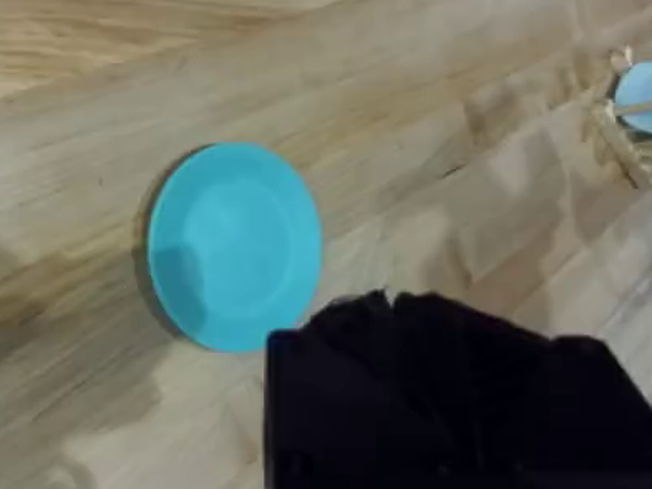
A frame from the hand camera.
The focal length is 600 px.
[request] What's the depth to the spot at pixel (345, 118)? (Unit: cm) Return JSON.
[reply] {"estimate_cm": 39.7}
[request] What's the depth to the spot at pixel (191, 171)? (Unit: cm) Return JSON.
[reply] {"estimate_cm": 31.3}
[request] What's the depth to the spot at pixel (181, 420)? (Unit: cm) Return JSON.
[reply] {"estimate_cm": 31.3}
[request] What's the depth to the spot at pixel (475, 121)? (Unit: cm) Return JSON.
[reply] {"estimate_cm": 49.4}
